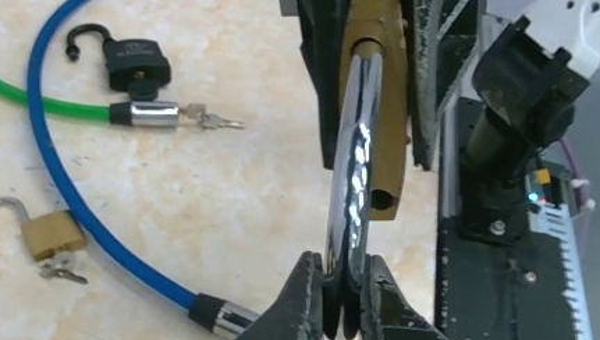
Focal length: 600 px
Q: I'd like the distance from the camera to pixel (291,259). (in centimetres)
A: Around 47.6 centimetres.
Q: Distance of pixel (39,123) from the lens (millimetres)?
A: Looks like 498 millimetres.
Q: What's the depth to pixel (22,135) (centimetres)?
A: 51.7 centimetres.
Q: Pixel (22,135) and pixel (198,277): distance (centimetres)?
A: Close to 19.9 centimetres.
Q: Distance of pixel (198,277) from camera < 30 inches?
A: yes
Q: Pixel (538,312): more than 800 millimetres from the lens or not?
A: no
